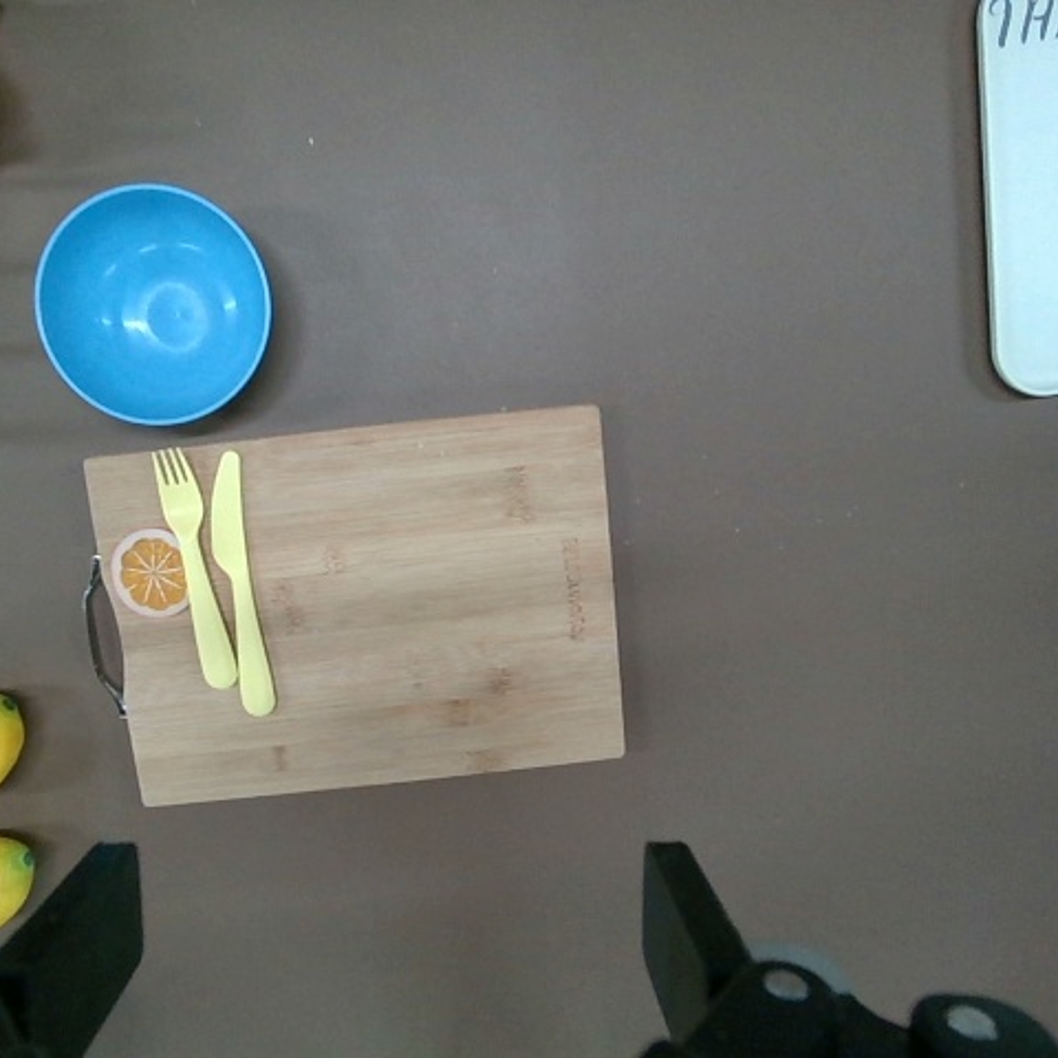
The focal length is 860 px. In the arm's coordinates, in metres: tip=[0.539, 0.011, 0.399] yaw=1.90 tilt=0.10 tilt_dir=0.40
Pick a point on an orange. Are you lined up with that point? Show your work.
Orange: pixel (148, 571)
Spot straight below the gripper: (427, 522)
Error right in the picture ≈ -0.179 m
Error up in the picture ≈ -0.028 m
Picture right, in the arm's axes = (cos(yaw), sin(yaw)) = (cos(1.90), sin(1.90)) = (-0.323, 0.946)
Picture up, in the arm's axes = (-sin(yaw), cos(yaw)) = (-0.946, -0.323)
Move = error right · picture right + error up · picture up = -0.179 · (-0.323, 0.946) + (-0.028) · (-0.946, -0.323) = (0.084, -0.160) m
Target = tip + move = (0.539, 0.011) + (0.084, -0.160) = (0.623, -0.149) m
Length of the move = √(0.084² + (-0.160)²) = 0.181 m
Lined up (within 0.02 m)? 0.181 ≥ 0.02, so no
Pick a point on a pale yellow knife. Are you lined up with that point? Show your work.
Pale yellow knife: pixel (228, 505)
Spot straight below the gripper: (427, 522)
Error right in the picture ≈ -0.126 m
Error up in the picture ≈ 0.014 m
Picture right, in the arm's axes = (cos(yaw), sin(yaw)) = (cos(1.90), sin(1.90)) = (-0.323, 0.946)
Picture up, in the arm's axes = (-sin(yaw), cos(yaw)) = (-0.946, -0.323)
Move = error right · picture right + error up · picture up = -0.126 · (-0.323, 0.946) + 0.014 · (-0.946, -0.323) = (0.027, -0.124) m
Target = tip + move = (0.539, 0.011) + (0.027, -0.124) = (0.566, -0.113) m
Length of the move = √(0.027² + (-0.124)²) = 0.127 m
Lined up (within 0.02 m)? 0.127 ≥ 0.02, so no
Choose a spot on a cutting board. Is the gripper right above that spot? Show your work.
Cutting board: pixel (433, 556)
Spot straight below the gripper: (427, 522)
Error right in the picture ≈ 0.003 m
Error up in the picture ≈ -0.022 m
Picture right, in the arm's axes = (cos(yaw), sin(yaw)) = (cos(1.90), sin(1.90)) = (-0.323, 0.946)
Picture up, in the arm's axes = (-sin(yaw), cos(yaw)) = (-0.946, -0.323)
Move = error right · picture right + error up · picture up = 0.003 · (-0.323, 0.946) + (-0.022) · (-0.946, -0.323) = (0.020, 0.010) m
Target = tip + move = (0.539, 0.011) + (0.020, 0.010) = (0.559, 0.021) m
Length of the move = √(0.020² + 0.010²) = 0.022 m
Lined up (within 0.02 m)? 0.022 ≥ 0.02, so no
